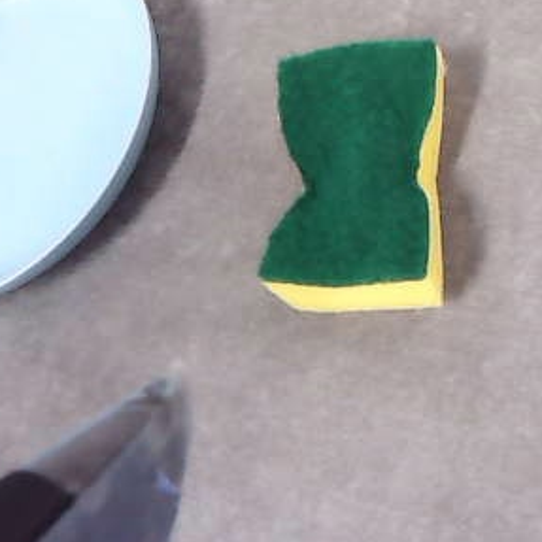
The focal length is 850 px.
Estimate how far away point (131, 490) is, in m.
0.103
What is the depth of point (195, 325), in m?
0.357
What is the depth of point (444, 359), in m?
0.315
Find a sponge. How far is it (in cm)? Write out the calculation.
Pixel: (355, 244)
Opposite edges: (351, 310), (353, 44)
Size in the image = sqrt((353 - 351)^2 + (310 - 44)^2) = 266 px
Real size ≈ 10.3 cm
Distance from the camera = focal length * real size / size in the image = 850 * 10.3 / 266 = 32.9 cm
